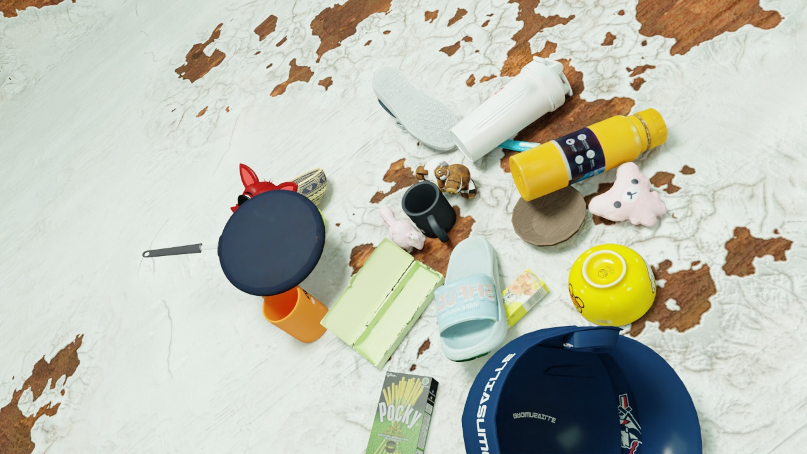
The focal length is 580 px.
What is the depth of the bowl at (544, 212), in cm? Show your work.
Opposite edges: (512, 215), (585, 215)
Physical span across the line of sight ≈ 11.7 cm
Apparent span = 585 - 512 = 73 px
Depth = focal length × physical span / apparent span = 580 × 11.7 / 73 = 93.0 cm
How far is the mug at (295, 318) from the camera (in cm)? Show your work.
Opposite edges: (263, 297), (323, 334)
Physical span across the line of sight ≈ 12.5 cm
Apparent span = √((323 - 263)² + (334 - 297)²) = 70 px
Depth = focal length × physical span / apparent span = 580 × 12.5 / 70 = 103.6 cm
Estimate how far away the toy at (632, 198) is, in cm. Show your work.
Opposite edges: (634, 162), (592, 214)
Physical span across the line of sight ≈ 9.9 cm
Apparent span = √((634 - 592)² + (214 - 162)²) = 67 px
Depth = focal length × physical span / apparent span = 580 × 9.9 / 67 = 85.7 cm
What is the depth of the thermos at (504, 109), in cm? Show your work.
Opposite edges: (464, 154), (563, 67)
Physical span across the line of sight ≈ 23.2 cm
Apparent span = √((563 - 464)² + (154 - 67)²) = 132 px
Depth = focal length × physical span / apparent span = 580 × 23.2 / 132 = 101.9 cm
